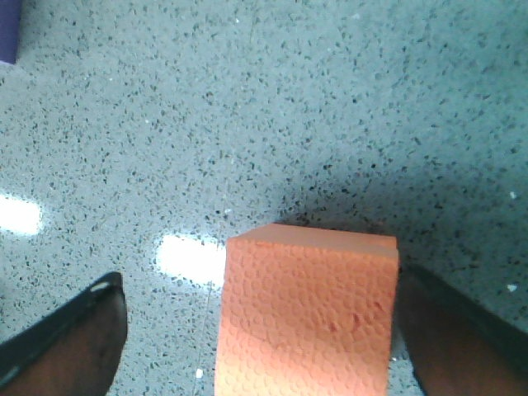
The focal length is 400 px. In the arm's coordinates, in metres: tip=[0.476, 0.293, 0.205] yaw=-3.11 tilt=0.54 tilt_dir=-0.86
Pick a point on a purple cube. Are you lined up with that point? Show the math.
Purple cube: at (10, 29)
Where the gripper would land: (277, 294)
Error right in the image ≈ -0.165 m
Error up in the image ≈ 0.129 m
Image right, in the arm's axes = (cos(yaw), sin(yaw)) = (cos(-3.11), sin(-3.11)) = (-1.000, -0.032)
Image up, in the arm's axes = (-sin(yaw), cos(yaw)) = (0.032, -1.000)
Move = error right * image right + error up * image up = -0.165 * (-1.000, -0.032) + 0.129 * (0.032, -1.000) = (0.169, -0.124) m
Goal = tip + move = (0.476, 0.293) + (0.169, -0.124) = (0.645, 0.169) m
Distance to move = sqrt(0.169^2 + (-0.124)^2) = 0.210 m
Lined up (within 0.02 m)? 0.210 >= 0.02, so no
